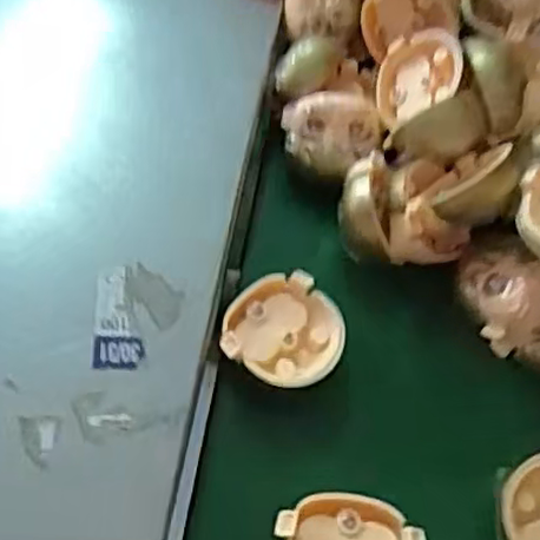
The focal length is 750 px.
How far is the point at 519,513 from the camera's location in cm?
30.6

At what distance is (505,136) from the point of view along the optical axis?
1.138ft

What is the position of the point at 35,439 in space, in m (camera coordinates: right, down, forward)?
(-0.086, 0.061, 0.279)

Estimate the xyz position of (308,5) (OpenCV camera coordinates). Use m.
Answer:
(0.021, -0.143, 0.391)

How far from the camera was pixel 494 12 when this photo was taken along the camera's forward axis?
362 millimetres

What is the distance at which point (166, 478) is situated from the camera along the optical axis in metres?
0.284

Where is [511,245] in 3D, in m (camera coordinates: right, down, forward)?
(0.104, -0.012, 0.339)

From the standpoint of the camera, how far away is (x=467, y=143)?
0.337 metres

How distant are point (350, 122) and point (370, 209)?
0.173ft

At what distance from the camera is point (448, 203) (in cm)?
31.6

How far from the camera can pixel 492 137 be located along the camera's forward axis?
0.340 m

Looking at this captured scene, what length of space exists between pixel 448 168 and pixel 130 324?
0.164 metres

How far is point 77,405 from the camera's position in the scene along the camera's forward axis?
0.287m
